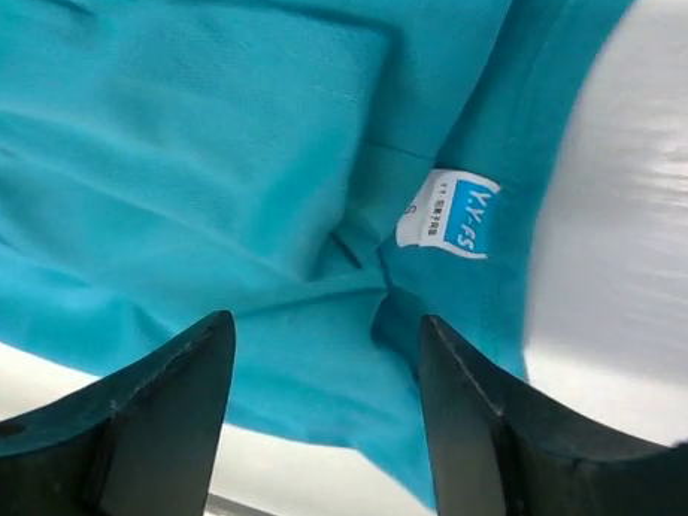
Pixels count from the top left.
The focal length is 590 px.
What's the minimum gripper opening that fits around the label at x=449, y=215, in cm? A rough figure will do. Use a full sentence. The estimated width of the label at x=449, y=215 is 2 centimetres.
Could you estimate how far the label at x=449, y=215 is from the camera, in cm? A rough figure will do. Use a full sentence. The distance from the camera to the label at x=449, y=215 is 17 centimetres.
